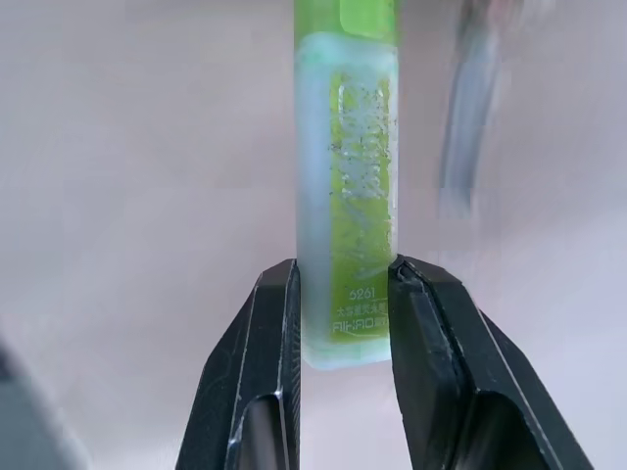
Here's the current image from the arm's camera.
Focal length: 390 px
Query: How far is the point at (313, 31) from me, looking through this camera? Don't use digits.
Result: Eight centimetres
Query: What is the distance between the point at (395, 273) and the point at (386, 77), measured point to point? Don't use digits.
Result: Four centimetres
Query: From the camera, how far is the point at (386, 77)? Don't use digits.
Result: Eight centimetres
Query: How far from the point at (372, 300) is the point at (356, 211)? Don't use digits.
Result: Two centimetres
